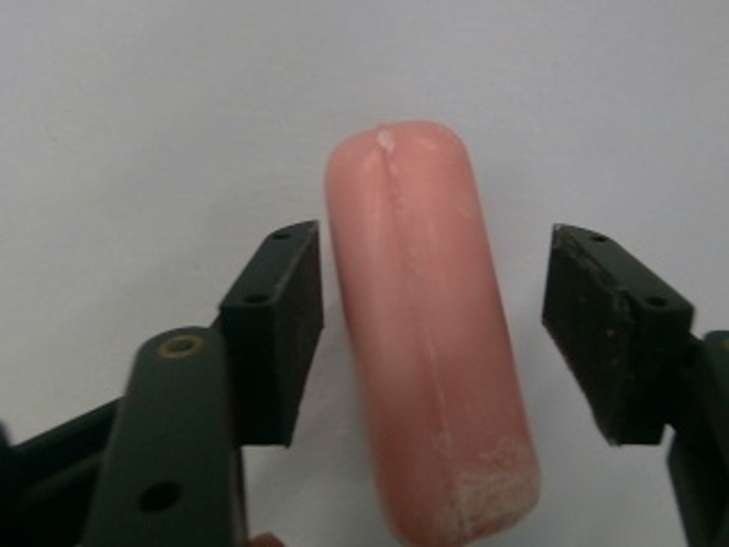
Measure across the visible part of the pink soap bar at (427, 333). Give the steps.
Actual span ~ 2.8 cm
Edge pixels: (354, 350), (503, 317)
Span in pixels = sqrt((503 - 354)**2 + (350 - 317)**2) = 153 px
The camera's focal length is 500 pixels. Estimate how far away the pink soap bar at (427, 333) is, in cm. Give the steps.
Distance from the camera = focal length * actual span / span in pixels = 500 * 2.8 / 153 = 9.2 cm
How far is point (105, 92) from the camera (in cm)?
14.7
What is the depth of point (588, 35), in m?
0.162
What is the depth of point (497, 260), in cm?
14.7
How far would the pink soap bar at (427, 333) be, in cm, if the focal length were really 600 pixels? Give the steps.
Distance from the camera = focal length * actual span / span in pixels = 600 * 2.8 / 153 = 11.0 cm
